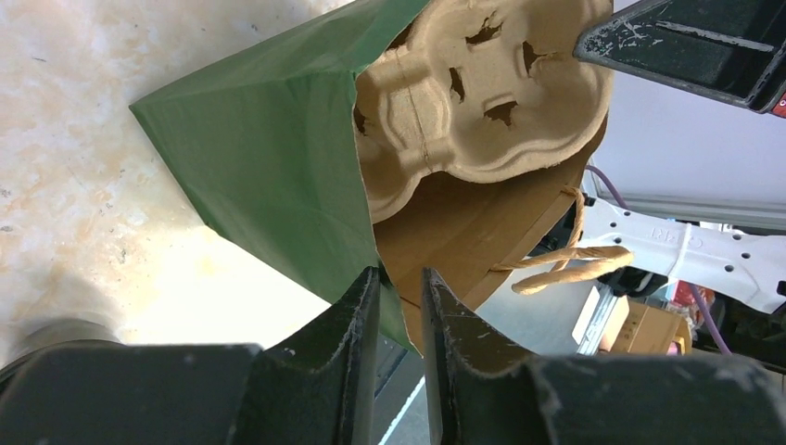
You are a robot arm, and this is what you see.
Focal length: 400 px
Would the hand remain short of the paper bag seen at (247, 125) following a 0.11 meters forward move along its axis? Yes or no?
no
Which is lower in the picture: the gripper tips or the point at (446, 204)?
In the picture, the gripper tips appear lower than the point at (446, 204).
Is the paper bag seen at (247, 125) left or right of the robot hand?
Going by the photo, left.
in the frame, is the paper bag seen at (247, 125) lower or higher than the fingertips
The paper bag seen at (247, 125) is higher in the frame.
